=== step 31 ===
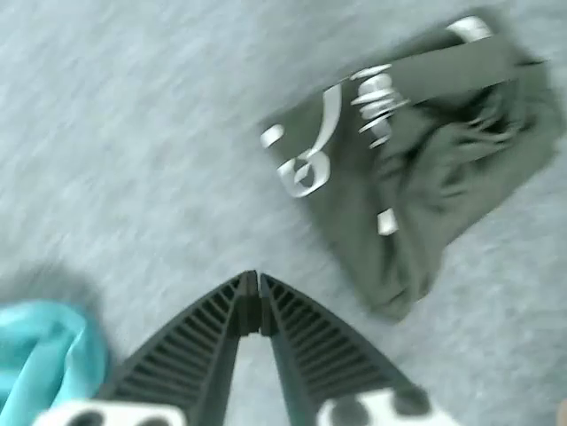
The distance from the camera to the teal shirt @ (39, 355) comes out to 25 cm.
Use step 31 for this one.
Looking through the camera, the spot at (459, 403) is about 27 cm away.
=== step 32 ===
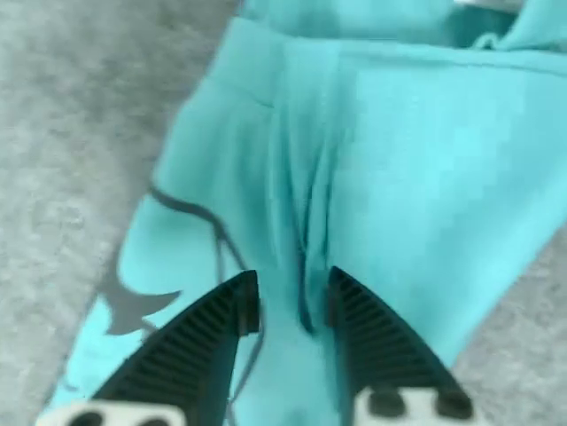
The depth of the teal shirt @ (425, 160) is 12 cm.
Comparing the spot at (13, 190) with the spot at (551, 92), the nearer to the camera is the spot at (551, 92).
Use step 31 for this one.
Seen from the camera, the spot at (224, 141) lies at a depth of 29 cm.
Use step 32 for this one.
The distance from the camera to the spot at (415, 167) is 12 cm.
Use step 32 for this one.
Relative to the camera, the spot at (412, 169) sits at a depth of 12 cm.
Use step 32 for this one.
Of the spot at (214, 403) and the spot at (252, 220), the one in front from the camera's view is the spot at (214, 403).
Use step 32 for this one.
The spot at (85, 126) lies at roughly 15 cm from the camera.
